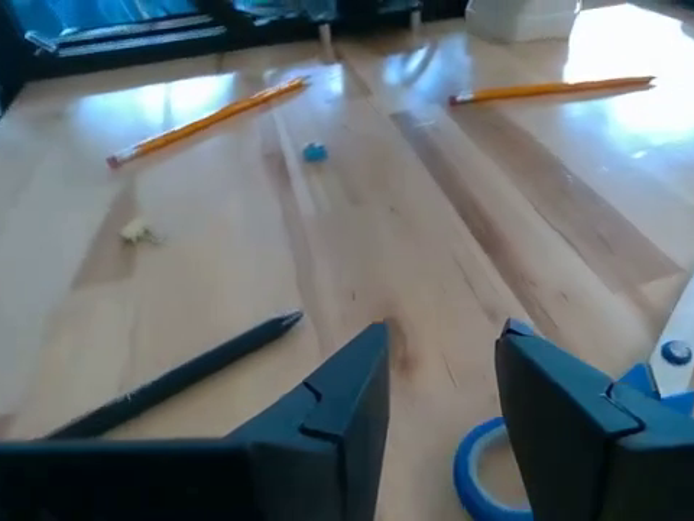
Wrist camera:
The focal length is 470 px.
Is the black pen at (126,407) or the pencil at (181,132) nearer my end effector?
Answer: black pen
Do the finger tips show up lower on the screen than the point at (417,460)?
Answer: no
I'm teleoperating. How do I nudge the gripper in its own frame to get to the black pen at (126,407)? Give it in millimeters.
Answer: left: 120, down: 61 and forward: 55
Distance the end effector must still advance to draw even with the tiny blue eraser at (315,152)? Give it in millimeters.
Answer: 238
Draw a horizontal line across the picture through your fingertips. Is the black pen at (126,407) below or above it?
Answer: below
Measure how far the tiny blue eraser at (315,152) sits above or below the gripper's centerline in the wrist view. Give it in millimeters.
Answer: up: 13
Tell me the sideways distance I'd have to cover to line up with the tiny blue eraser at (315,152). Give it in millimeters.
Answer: left: 73
